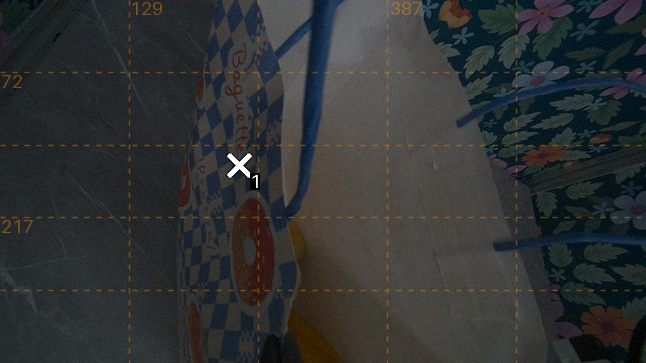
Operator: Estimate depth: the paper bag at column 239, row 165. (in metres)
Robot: roughly 0.116 m
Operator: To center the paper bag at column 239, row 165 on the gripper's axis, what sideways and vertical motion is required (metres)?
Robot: left: 0.019 m, then up: 0.048 m
